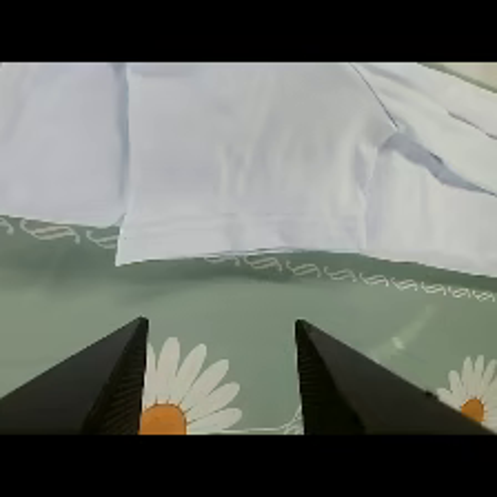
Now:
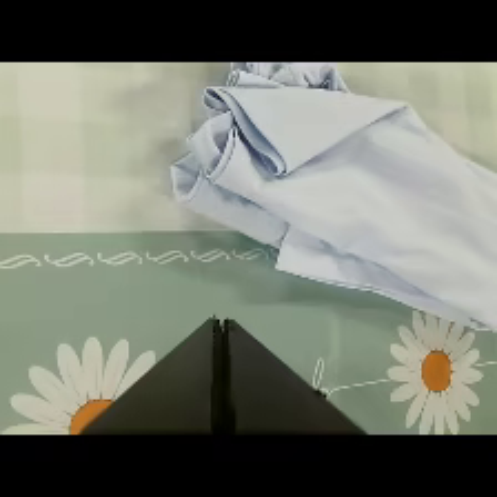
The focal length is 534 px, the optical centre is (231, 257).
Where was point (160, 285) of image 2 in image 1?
[249, 292]
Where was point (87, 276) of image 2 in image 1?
[181, 270]
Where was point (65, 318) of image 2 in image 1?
[150, 313]
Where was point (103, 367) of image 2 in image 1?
[176, 371]
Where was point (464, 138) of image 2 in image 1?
out of view
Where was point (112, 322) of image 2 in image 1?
[194, 325]
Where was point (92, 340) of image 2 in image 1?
[171, 341]
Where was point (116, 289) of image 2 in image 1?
[206, 290]
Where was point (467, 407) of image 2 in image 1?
out of view
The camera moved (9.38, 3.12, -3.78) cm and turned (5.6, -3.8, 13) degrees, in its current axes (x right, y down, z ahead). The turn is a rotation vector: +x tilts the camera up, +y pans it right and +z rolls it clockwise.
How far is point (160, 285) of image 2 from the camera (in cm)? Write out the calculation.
Same point in image 1: (249, 292)
Lens distortion: small
With the camera's turn undone = (249, 292) rotated by (-5.6, 3.8, -13) degrees = (298, 336)
Parallax in x = 298 - 160 = 138 px
Pixels from centre = 298 - 231 = 67 px
Depth = (focal length * move right - pixels from centre * move ahead) / parallax = (534 * 9.38 - 67 * (-3.78)) / 138 = (5008.92 - (-253.26)) / 138 = 5262.18 / 138 = 38.1 cm
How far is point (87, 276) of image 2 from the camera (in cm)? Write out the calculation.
Same point in image 1: (181, 270)
Lens distortion: small
With the camera's turn undone = (181, 270) rotated by (-5.6, 3.8, -13) degrees = (226, 329)
Parallax in x = 226 - 87 = 139 px
Pixels from centre = 226 - 231 = -5 px
Depth = (focal length * move right - pixels from centre * move ahead) / parallax = (534 * 9.38 - (-5) * (-3.78)) / 139 = (5008.92 - 18.9) / 139 = 4990.02 / 139 = 35.9 cm
